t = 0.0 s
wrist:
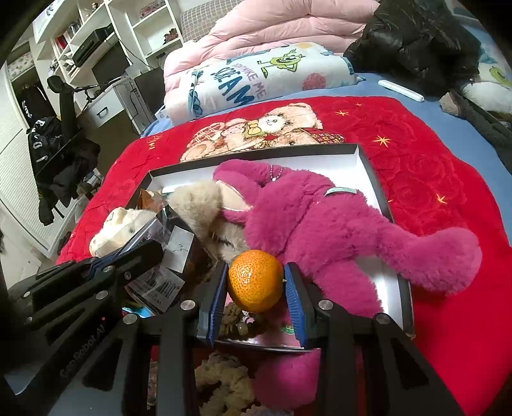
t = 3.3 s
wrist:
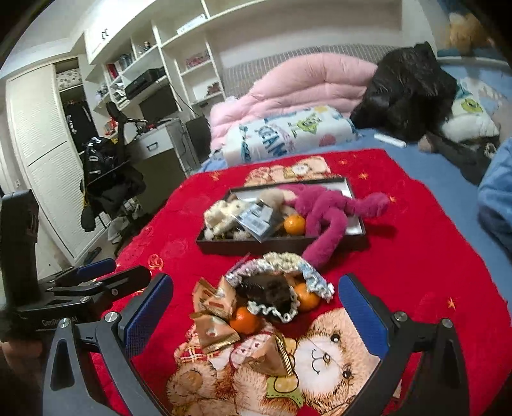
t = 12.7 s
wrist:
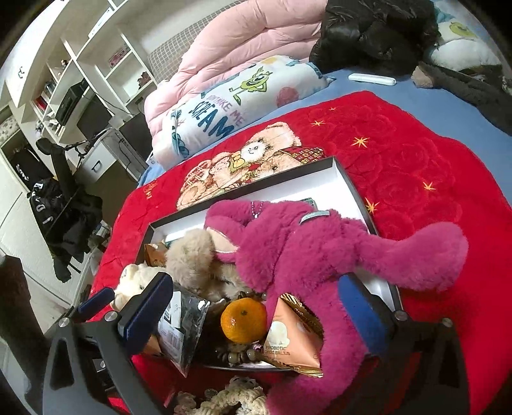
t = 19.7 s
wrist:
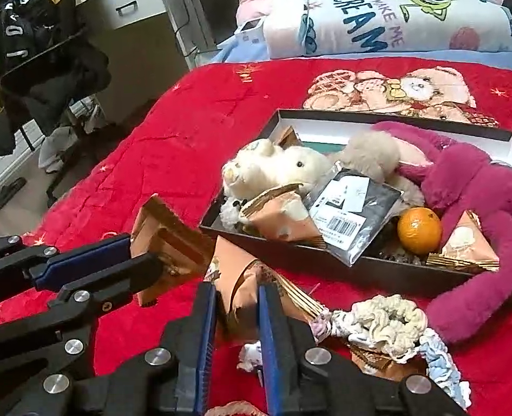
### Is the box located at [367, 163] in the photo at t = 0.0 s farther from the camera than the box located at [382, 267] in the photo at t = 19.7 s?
No

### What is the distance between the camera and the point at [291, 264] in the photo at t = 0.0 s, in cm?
11.7

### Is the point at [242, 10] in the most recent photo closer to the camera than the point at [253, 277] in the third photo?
No

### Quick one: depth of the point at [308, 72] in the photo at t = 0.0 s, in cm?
43.9

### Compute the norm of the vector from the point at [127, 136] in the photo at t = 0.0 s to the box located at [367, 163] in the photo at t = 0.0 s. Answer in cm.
140.5

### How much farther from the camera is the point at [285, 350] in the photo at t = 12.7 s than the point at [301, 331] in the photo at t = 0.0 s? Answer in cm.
2.9

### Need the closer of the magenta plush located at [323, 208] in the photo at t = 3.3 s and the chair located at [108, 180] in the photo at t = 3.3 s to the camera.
magenta plush

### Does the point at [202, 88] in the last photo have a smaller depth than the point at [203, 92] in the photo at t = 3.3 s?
Yes

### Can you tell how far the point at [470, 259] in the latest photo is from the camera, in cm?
20.1

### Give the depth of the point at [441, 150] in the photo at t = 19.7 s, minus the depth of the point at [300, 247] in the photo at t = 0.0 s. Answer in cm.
14.5

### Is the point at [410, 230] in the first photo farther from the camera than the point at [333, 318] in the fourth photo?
No

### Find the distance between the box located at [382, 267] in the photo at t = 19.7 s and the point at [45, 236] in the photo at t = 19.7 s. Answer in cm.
44.6

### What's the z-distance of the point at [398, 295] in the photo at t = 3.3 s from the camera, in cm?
20.2

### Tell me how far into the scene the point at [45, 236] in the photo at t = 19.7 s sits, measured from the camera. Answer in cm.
42.2

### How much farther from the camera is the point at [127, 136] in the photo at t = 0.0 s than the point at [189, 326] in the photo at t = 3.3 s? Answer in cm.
80.3

